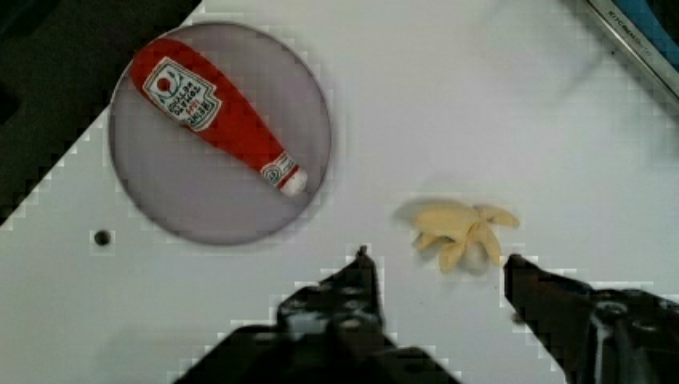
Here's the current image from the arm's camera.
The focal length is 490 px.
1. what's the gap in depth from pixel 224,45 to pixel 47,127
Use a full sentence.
The range offset of pixel 47,127 beyond pixel 224,45 is 67.7 centimeters.
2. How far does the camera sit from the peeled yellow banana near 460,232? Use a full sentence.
Relative to the camera, the peeled yellow banana near 460,232 sits at a depth of 55.3 centimeters.
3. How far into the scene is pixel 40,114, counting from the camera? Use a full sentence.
Pixel 40,114 has a depth from the camera of 122.5 centimeters.
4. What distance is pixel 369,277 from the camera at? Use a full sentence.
Measured from the camera, pixel 369,277 is 13.6 centimeters away.
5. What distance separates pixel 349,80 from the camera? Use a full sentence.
Pixel 349,80 has a depth from the camera of 58.2 centimeters.
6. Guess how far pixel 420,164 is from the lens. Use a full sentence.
The distance between the lens and pixel 420,164 is 57.9 centimeters.
